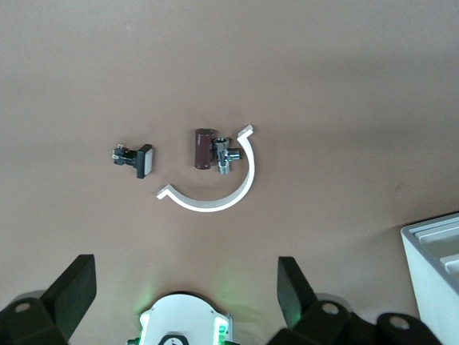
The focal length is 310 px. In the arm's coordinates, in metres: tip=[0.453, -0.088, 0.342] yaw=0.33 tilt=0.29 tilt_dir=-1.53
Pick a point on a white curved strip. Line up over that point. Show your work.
White curved strip: at (205, 206)
Where the gripper would land: (216, 117)
Offset right in the picture ≈ -0.020 m
Offset up in the picture ≈ -0.156 m
Picture right, in the arm's axes = (cos(yaw), sin(yaw)) = (cos(0.33), sin(0.33)) = (0.946, 0.324)
Picture up, in the arm's axes = (-sin(yaw), cos(yaw)) = (-0.324, 0.946)
Move = offset right × picture right + offset up × picture up = -0.020 × (0.946, 0.324) + (-0.156) × (-0.324, 0.946) = (0.032, -0.154) m
Goal = tip + move = (0.453, -0.088) + (0.032, -0.154) = (0.485, -0.242) m
Length of the move = √(0.032² + (-0.154)²) = 0.157 m
Already lined up (within 0.02 m)? 0.157 ≥ 0.02, so no
